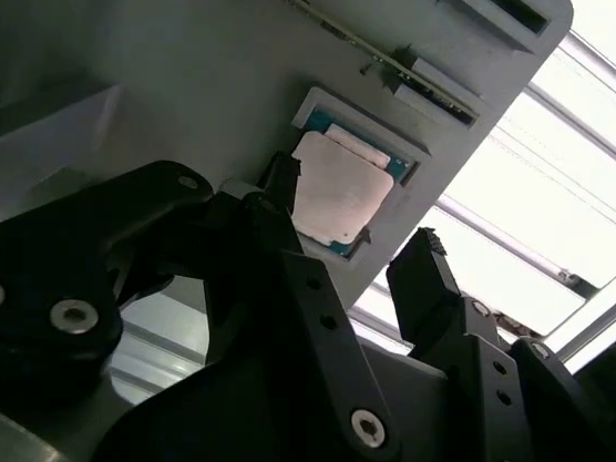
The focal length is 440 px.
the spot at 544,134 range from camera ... 190 mm
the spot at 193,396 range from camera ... 66 mm
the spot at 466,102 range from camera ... 154 mm
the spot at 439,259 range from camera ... 140 mm
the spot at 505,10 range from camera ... 143 mm
